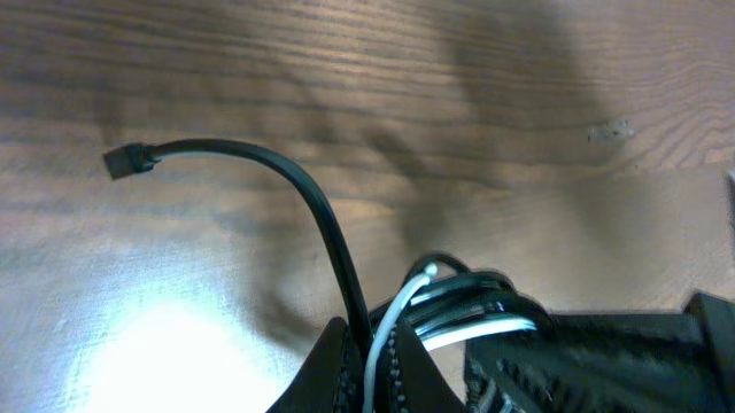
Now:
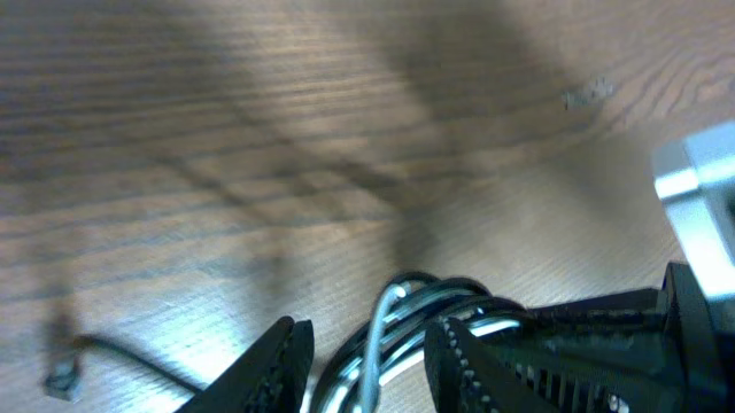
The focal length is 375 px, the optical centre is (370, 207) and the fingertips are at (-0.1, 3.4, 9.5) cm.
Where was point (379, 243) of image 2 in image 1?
[389, 231]
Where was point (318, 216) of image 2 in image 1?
[338, 190]
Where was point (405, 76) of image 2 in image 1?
[451, 71]
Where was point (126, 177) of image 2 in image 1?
[160, 106]
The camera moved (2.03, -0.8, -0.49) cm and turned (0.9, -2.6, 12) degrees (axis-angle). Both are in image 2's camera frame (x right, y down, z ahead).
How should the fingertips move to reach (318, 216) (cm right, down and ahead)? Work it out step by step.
Match in image 1: (338, 190)
Lens distortion: small
Without the rotation = (338, 190) rotated by (-0.9, 2.6, -12) degrees = (353, 201)
Shift in x = 353 - 318 = 35 px
Pixels from centre = 353 - 370 = -17 px
Depth = (focal length × move right - pixels from centre × move ahead) / shift = (375 × 2.03 - (-17) × (-0.49)) / 35 = (761.25 - 8.33) / 35 = 752.92 / 35 = 21.5 cm
Right of the camera = (x - centre x) × depth / focal length = (318 - 370) × 21.5 / 375 = -3.0 cm
Down from the camera = (y - centre y) × depth / focal length = (216 - 207) × 21.5 / 375 = 0.5 cm
Offset = (right, down, depth) - fingertips = (-3.0, 0.5, 21.5) - (-0.1, 3.4, 9.5) = (-2.9, -2.9, 12.0) cm
Would closing now pinch that exact spot? no
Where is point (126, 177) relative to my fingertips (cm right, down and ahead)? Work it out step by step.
Match in image 1: (160, 106)
Lens distortion: small
Without the rotation = (160, 106) rotated by (-0.9, 2.6, -12) degrees = (167, 157)
Shift in x = 167 - 126 = 41 px
Pixels from centre = 167 - 370 = -203 px
Depth = (focal length × move right - pixels from centre × move ahead) / shift = (375 × 2.03 - (-203) × (-0.49)) / 41 = (761.25 - 99.47) / 41 = 661.78 / 41 = 16.1 cm
Right of the camera = (x - centre x) × depth / focal length = (126 - 370) × 16.1 / 375 = -10.5 cm
Down from the camera = (y - centre y) × depth / focal length = (177 - 207) × 16.1 / 375 = -1.3 cm
Offset = (right, down, depth) - fingertips = (-10.5, -1.3, 16.1) - (-0.1, 3.4, 9.5) = (-10.4, -4.7, 6.6) cm
Would closing now pinch that exact spot? no
